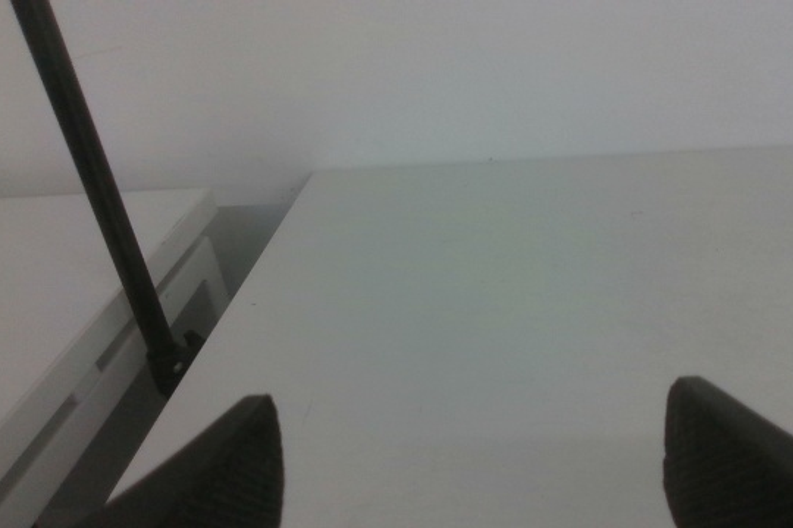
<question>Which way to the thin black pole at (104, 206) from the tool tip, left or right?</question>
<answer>Left.</answer>
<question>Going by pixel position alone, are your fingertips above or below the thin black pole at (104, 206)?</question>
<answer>Below.</answer>
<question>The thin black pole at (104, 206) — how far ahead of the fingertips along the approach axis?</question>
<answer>Around 31.3 cm.</answer>
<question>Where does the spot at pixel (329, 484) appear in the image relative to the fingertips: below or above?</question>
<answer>Below.</answer>
